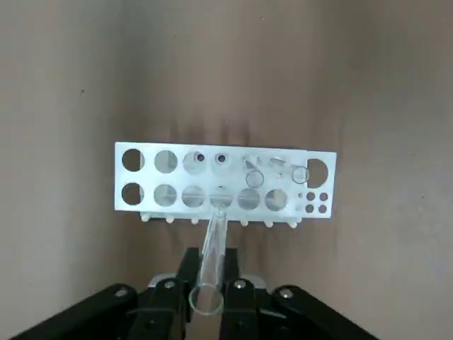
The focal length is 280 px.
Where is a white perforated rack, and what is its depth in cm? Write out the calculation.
Location: (142, 178)
Edge pixels: (114, 180), (333, 190)
Apparent size = √((333 - 114)² + (190 - 180)²) = 219 px
True size ≈ 22.2 cm
Distance from the camera = focal length · true size / apparent size = 280 · 22.2 / 219 = 28.4 cm
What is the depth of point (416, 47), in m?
0.363
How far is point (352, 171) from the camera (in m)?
0.378
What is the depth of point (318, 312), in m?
0.091
